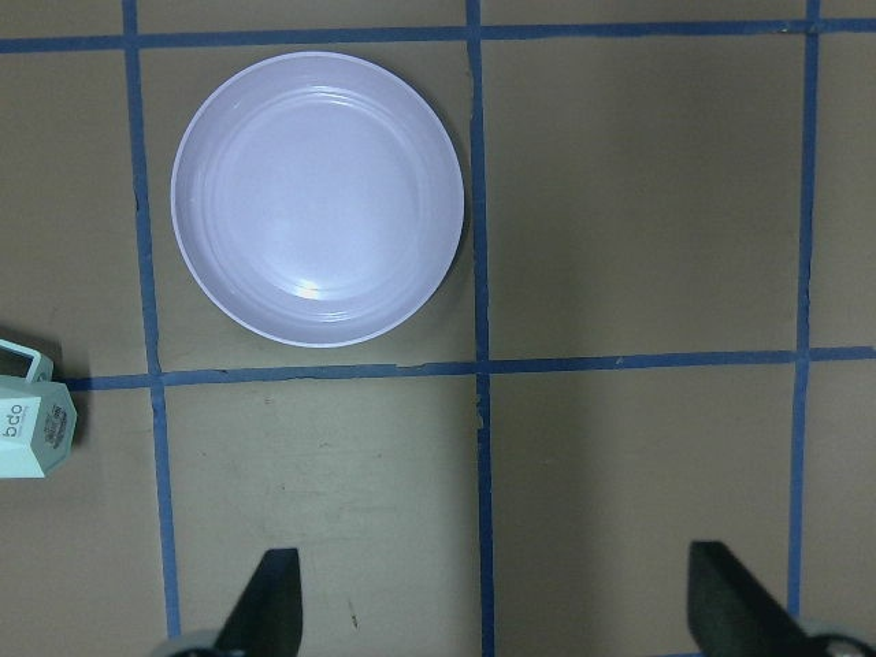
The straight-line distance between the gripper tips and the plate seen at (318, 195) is 0.35 m.
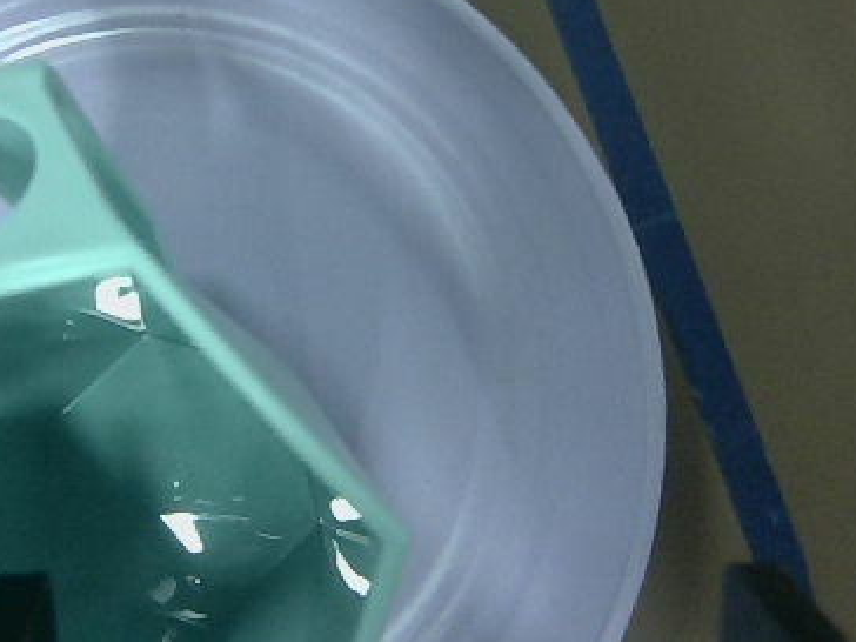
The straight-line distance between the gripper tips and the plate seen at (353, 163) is 0.09 m.
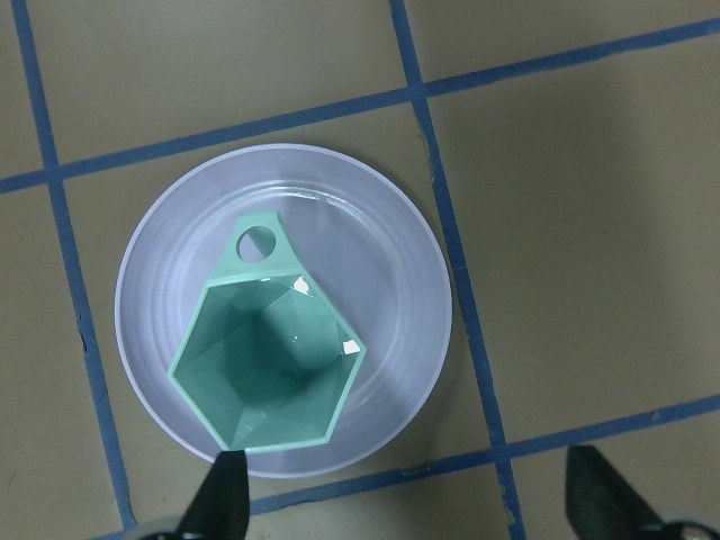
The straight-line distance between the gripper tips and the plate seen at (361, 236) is 0.19 m.
